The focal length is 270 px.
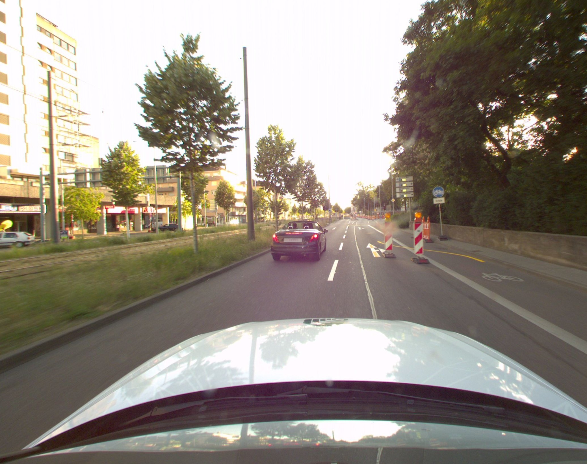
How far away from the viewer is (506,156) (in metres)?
13.4

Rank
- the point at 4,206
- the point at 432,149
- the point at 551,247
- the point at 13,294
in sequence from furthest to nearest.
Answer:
the point at 4,206, the point at 432,149, the point at 551,247, the point at 13,294

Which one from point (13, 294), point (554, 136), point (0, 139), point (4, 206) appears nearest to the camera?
point (13, 294)

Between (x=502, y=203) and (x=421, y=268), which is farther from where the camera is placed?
(x=502, y=203)

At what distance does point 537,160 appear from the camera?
827 cm

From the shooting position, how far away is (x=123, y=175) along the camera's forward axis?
65.7 ft

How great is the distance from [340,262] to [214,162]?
5447 mm

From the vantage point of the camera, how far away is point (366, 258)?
960cm

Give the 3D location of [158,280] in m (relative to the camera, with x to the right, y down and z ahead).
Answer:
(-2.96, 1.05, 6.56)

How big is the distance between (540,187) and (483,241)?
2.87 metres

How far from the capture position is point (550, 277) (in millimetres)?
5725

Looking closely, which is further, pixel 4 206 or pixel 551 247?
pixel 4 206

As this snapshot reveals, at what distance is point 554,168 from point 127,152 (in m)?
24.2

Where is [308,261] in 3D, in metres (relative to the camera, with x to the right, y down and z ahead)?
(0.54, 0.97, 9.31)

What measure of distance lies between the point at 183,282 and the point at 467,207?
1608 cm

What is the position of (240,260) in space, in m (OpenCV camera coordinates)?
(-1.68, 0.89, 9.21)

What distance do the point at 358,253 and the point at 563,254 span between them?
6136 mm

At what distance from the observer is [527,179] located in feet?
29.3

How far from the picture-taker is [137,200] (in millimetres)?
20972

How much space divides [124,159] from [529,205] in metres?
23.6

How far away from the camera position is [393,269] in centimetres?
735

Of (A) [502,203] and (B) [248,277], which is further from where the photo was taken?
(A) [502,203]

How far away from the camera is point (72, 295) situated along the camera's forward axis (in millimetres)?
4931
